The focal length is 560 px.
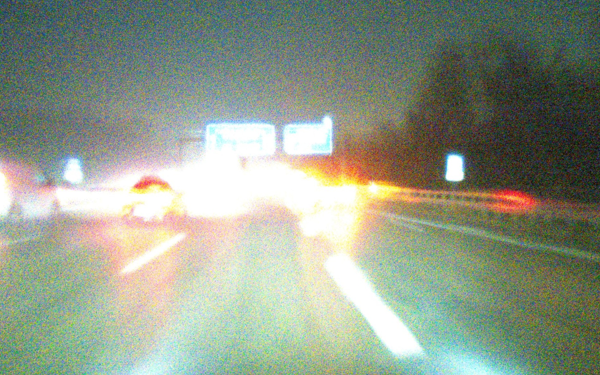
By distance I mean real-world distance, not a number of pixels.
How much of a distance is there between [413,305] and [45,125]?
31218mm

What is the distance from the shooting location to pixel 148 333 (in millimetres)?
5765

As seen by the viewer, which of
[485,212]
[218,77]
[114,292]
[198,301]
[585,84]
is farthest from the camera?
[218,77]

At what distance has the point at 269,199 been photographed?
7753 centimetres

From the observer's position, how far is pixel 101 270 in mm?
9570

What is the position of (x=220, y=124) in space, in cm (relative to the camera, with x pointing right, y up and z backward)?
(-1097, 828, -7687)

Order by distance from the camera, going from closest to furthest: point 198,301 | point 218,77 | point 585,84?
point 198,301, point 585,84, point 218,77

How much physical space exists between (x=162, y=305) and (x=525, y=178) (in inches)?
1155

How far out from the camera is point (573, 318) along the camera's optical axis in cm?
666

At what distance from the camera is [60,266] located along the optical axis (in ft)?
32.7

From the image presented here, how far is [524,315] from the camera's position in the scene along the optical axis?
22.1 ft

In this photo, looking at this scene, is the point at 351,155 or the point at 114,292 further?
the point at 351,155

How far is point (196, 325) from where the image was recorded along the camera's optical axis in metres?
6.11

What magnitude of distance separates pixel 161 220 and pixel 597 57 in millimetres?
18079

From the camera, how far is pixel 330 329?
238 inches

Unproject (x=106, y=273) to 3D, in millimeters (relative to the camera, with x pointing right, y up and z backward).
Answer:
(-3235, -1366, -9319)

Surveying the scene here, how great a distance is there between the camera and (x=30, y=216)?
1765cm

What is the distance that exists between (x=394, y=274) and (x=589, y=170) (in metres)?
18.1

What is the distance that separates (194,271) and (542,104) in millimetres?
27834

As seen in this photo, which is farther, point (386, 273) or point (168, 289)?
point (386, 273)

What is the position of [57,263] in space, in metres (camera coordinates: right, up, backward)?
(-4.46, -1.33, -10.30)

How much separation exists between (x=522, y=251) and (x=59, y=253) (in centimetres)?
1040

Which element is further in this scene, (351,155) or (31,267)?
(351,155)
